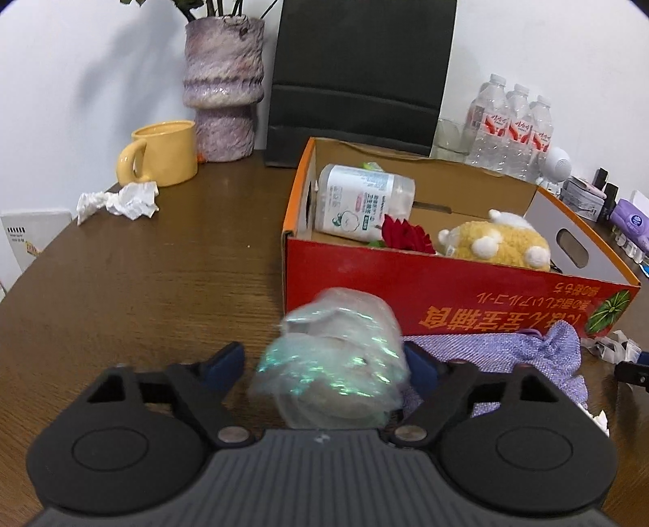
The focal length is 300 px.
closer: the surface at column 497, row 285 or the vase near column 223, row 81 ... The surface at column 497, row 285.
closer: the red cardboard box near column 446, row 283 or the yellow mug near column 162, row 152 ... The red cardboard box.
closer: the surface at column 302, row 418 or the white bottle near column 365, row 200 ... The surface at column 302, row 418.
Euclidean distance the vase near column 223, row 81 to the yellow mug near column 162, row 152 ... 13.9 centimeters.
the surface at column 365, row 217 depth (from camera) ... 26.1 centimeters.
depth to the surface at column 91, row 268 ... 22.0 centimeters.
